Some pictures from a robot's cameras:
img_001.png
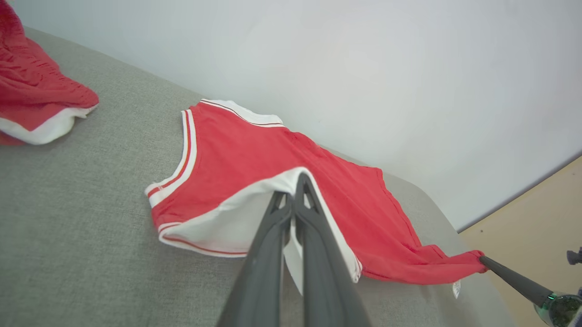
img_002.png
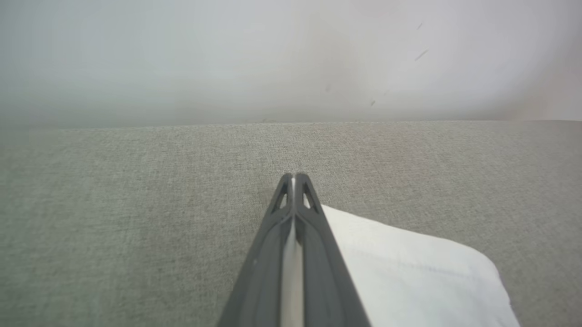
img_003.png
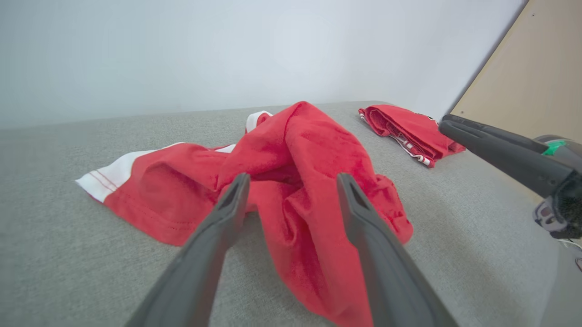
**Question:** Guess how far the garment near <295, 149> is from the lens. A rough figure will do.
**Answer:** Approximately 153 mm.

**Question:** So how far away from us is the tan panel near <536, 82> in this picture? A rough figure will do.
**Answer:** Estimated at 794 mm.

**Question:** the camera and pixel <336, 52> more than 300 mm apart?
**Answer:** Yes

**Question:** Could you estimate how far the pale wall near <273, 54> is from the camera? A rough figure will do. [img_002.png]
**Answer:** Around 229 mm.

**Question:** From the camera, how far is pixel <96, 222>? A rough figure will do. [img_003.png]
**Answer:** 168 mm.

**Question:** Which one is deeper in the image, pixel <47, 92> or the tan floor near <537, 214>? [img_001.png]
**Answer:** The tan floor near <537, 214>, by depth.

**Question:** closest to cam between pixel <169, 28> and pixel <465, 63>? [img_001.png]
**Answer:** Pixel <169, 28>.

